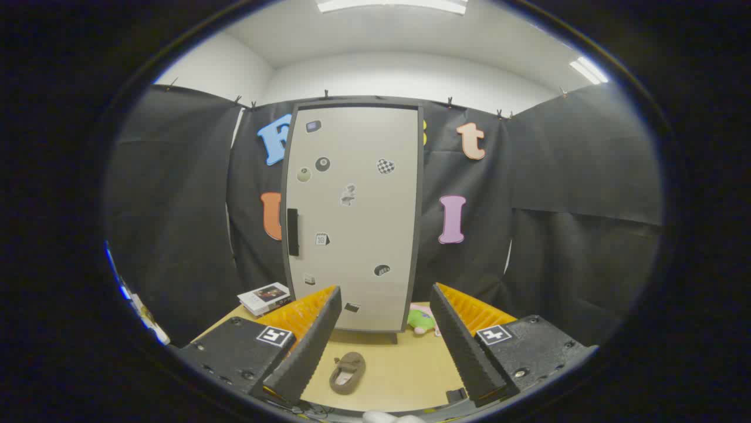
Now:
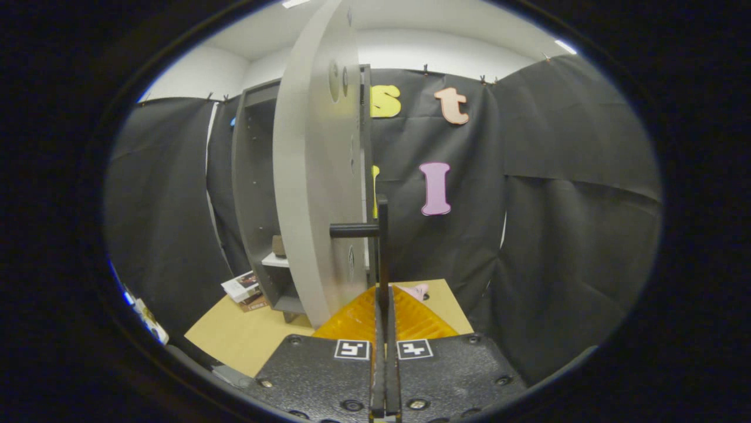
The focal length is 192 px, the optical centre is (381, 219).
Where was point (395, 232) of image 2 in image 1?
hidden
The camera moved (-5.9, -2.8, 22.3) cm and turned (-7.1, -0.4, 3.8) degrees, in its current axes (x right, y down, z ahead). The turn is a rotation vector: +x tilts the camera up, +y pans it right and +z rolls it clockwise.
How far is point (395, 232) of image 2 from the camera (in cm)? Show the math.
In image 1: hidden, so can't triangulate
Depth ≈ 102.8 cm
